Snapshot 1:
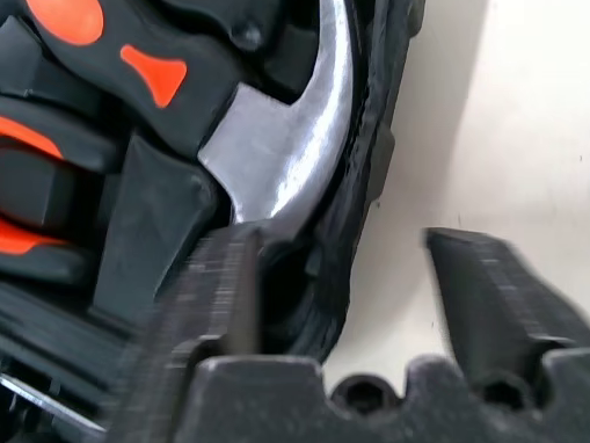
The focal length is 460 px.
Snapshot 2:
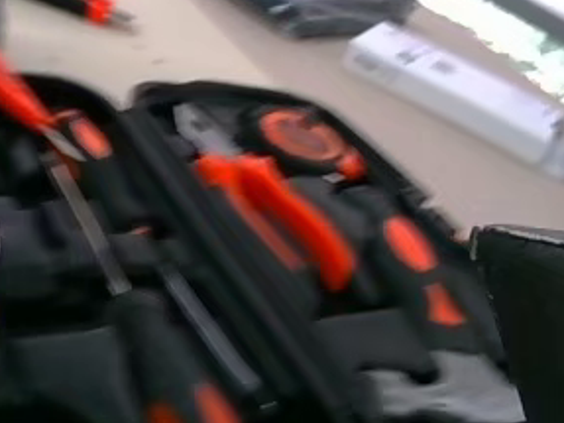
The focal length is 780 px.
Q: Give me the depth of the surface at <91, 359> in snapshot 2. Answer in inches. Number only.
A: 9.3
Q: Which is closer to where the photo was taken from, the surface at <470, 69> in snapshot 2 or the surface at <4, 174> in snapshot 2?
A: surface at <4, 174> in snapshot 2
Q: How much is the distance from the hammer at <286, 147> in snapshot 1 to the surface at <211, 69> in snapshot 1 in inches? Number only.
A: 1.2
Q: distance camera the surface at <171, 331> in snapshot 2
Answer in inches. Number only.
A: 10.4
